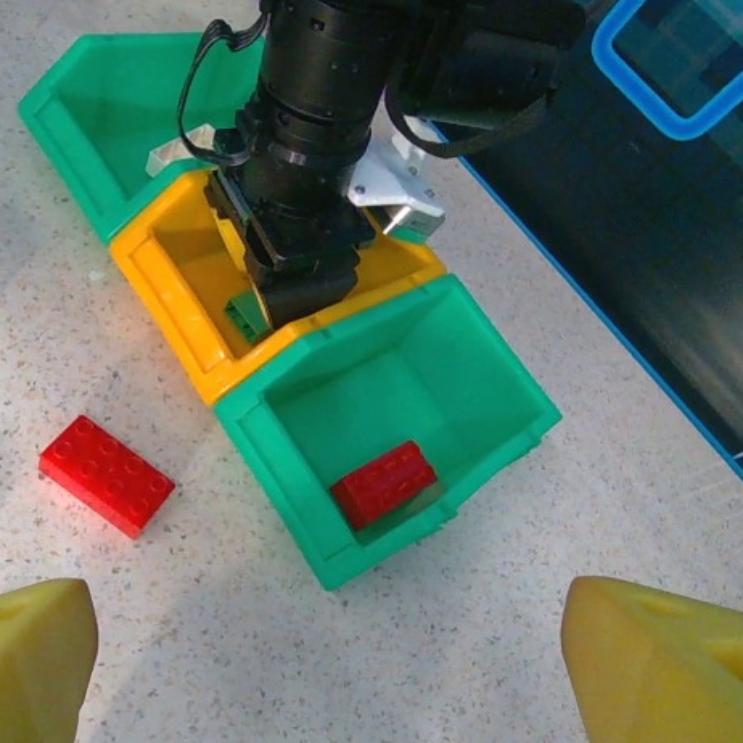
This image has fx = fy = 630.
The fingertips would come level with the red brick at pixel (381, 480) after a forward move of 0.253 m.
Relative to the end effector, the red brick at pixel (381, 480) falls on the right.
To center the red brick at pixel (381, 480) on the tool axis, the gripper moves 0.036 m to the right and 0.157 m down.
